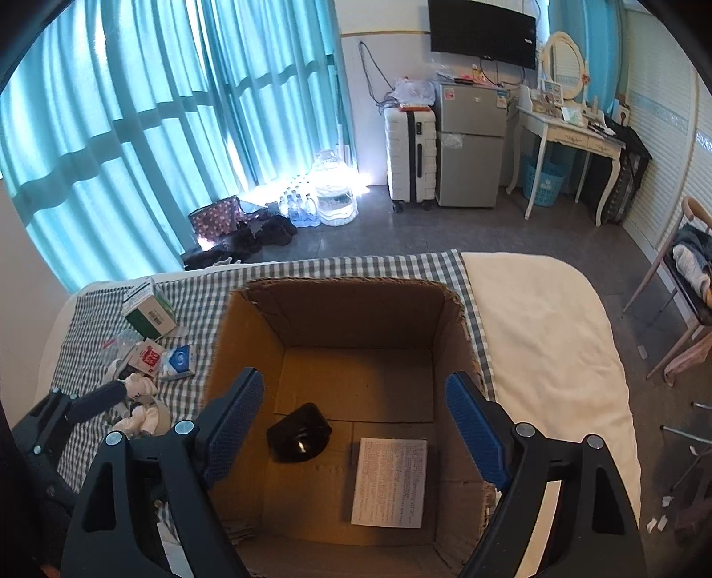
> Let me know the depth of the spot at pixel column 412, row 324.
Close to 293 mm.
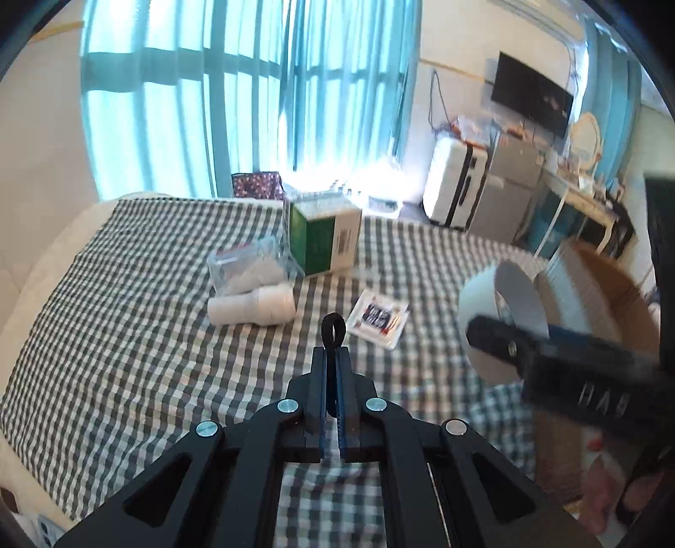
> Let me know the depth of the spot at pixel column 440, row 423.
Close to 209 mm.
